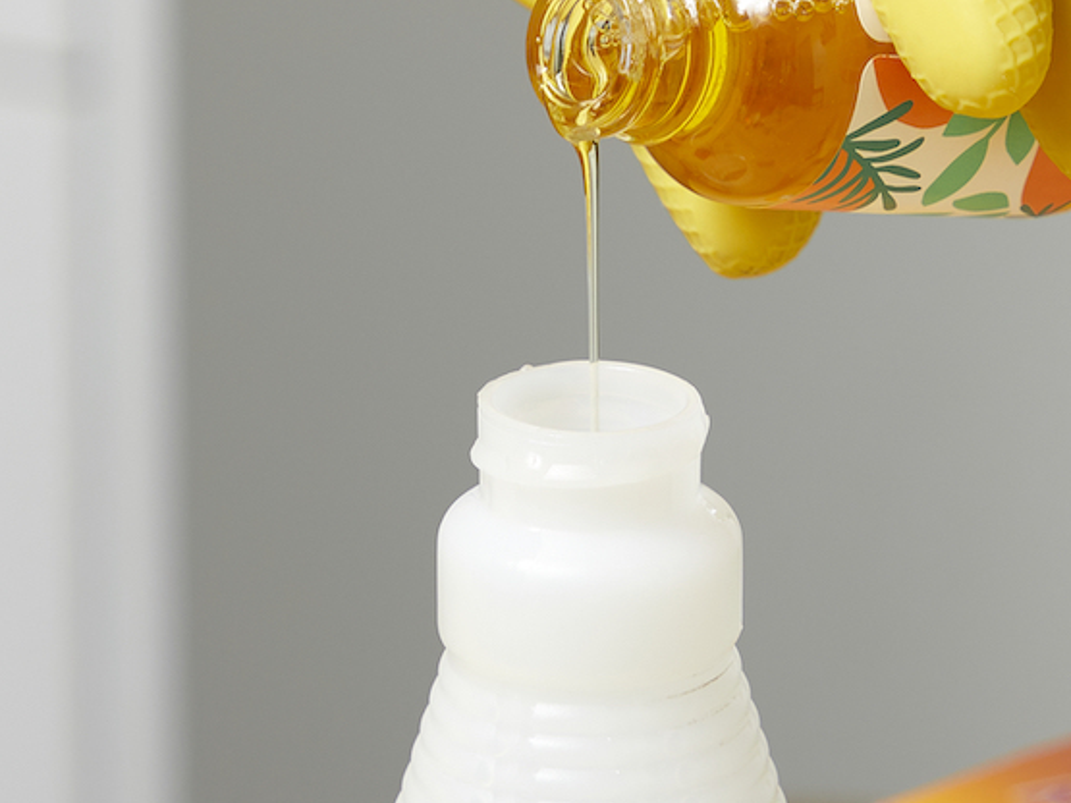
Question: what depth is the small glass bottle at (768, 80) at
[cm] Reply in plain English.
Answer: I'd say 47.8 cm.

Question: wondering how long the bottle opening at (570, 439) is
[cm] Reply in plain English.
Answer: I make the bottle opening at (570, 439) about 2.6 cm.

Question: camera to the bottle opening at (570, 439) distance pls
[cm] Reply in plain English.
Answer: About 41.4 cm.

Question: Estimate, in the real 3D scene, the distance from the small glass bottle at (768, 80) to the bottle opening at (570, 439). [cm] Reply in plain English.
Answer: Somewhere around 8.2 cm.

